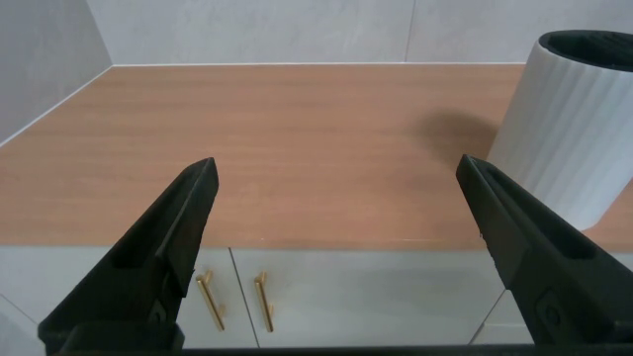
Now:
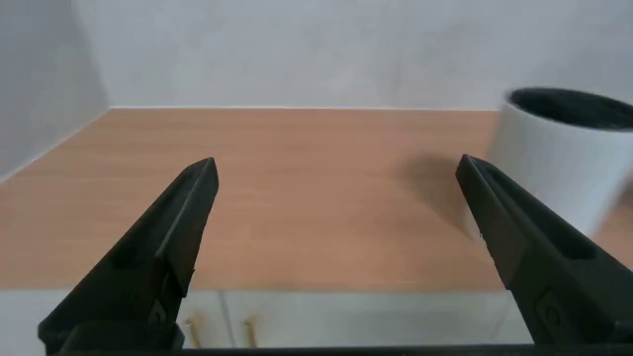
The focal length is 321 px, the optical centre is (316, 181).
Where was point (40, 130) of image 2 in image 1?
[40, 89]
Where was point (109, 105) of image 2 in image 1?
[110, 63]
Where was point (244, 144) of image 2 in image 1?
[251, 102]
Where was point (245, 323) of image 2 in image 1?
[256, 281]
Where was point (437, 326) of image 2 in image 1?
[450, 285]
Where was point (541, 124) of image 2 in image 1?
[579, 68]
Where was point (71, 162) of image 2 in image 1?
[75, 122]
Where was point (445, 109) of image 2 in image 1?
[463, 63]
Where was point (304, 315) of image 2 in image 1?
[314, 274]
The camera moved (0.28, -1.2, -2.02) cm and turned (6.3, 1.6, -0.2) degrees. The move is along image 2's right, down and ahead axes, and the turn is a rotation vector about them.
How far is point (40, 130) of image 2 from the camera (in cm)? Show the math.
Match in image 1: (40, 89)
Lens distortion: too large to triangulate
Depth by eye ≈ 67.2 cm
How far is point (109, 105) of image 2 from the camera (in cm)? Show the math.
Match in image 1: (110, 63)
Lens distortion: small
With the camera's turn undone = (110, 63) rotated by (-6.3, -1.6, 0.2) degrees = (105, 99)
Disparity in y = 99 - 105 = -6 px, too small to triangulate
Depth by eye ≈ 88.1 cm
